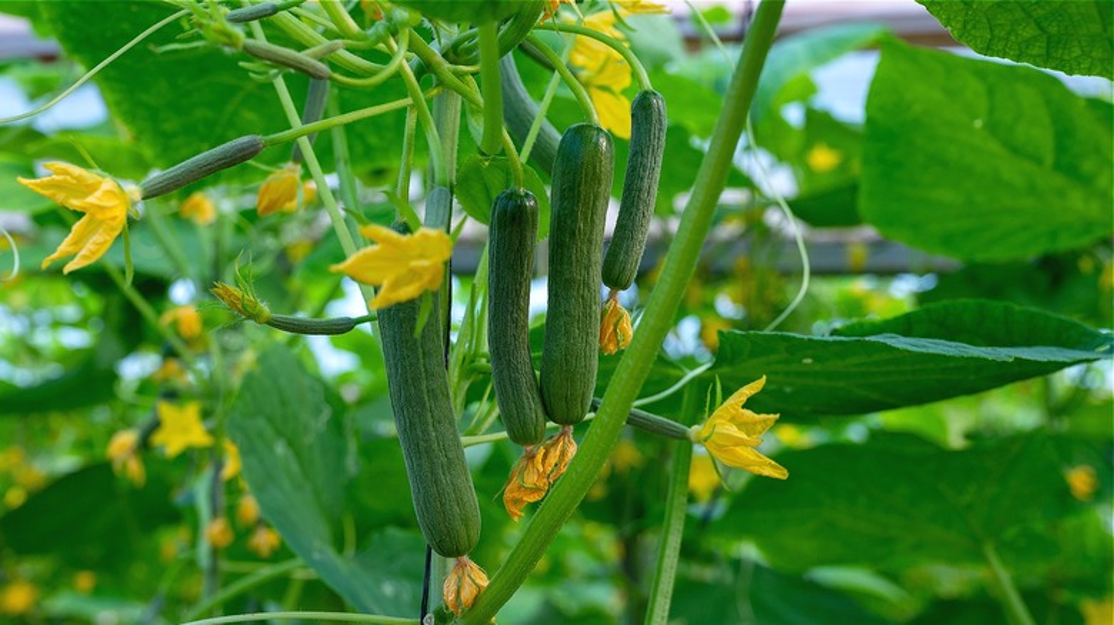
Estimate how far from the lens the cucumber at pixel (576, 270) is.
578 mm
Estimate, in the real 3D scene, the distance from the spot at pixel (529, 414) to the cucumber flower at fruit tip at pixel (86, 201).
170 mm
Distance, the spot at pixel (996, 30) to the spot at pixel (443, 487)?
297 mm
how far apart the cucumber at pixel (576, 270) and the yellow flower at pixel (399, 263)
69 mm
